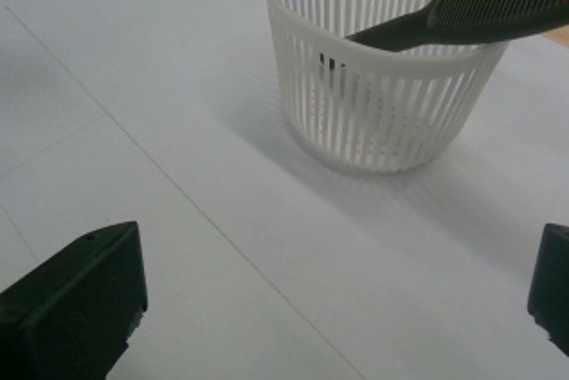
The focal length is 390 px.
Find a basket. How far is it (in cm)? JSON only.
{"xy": [379, 103], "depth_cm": 19.9}
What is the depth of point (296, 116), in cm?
25.3
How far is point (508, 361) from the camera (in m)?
0.194
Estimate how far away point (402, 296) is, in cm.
21.3
